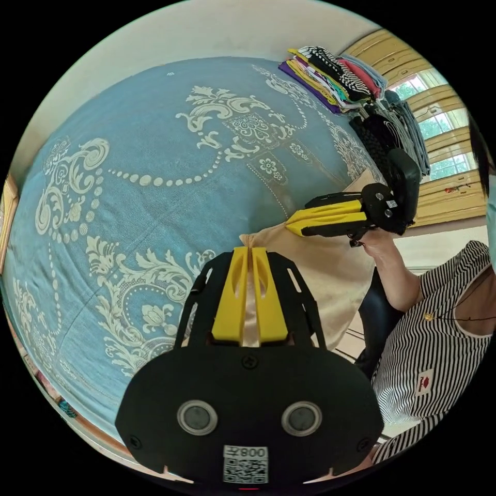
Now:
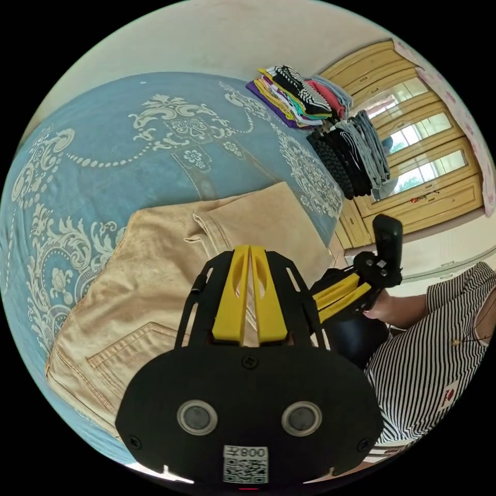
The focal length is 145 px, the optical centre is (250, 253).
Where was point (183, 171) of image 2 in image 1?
[265, 186]
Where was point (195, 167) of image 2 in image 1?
[273, 179]
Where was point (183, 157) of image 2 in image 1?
[260, 168]
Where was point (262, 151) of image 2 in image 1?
[322, 150]
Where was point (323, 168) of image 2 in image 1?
[369, 158]
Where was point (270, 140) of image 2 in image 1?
[325, 134]
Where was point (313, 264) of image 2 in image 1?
[368, 266]
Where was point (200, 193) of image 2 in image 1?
[285, 210]
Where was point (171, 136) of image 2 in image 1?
[238, 141]
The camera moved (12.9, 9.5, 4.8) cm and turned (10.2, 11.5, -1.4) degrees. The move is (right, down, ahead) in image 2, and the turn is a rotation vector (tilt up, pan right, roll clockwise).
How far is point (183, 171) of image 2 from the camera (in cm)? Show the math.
Same point in image 1: (265, 186)
Lens distortion: too large to triangulate
Depth by eye ~ 28.8 cm
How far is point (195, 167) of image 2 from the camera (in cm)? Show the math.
Same point in image 1: (273, 179)
Lens distortion: too large to triangulate
Depth by eye ~ 30.6 cm
